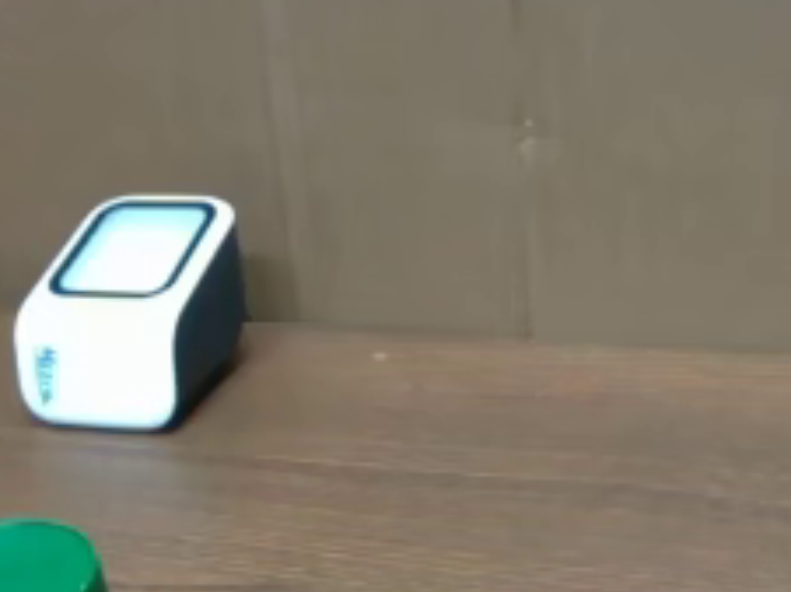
The white barcode scanner would vanish from the frame earliest under a pan in which direction, right or left?
Right.
Which side should I shove the white barcode scanner from, left or right, so it slides out of the frame across the more distant side edge?
Left.
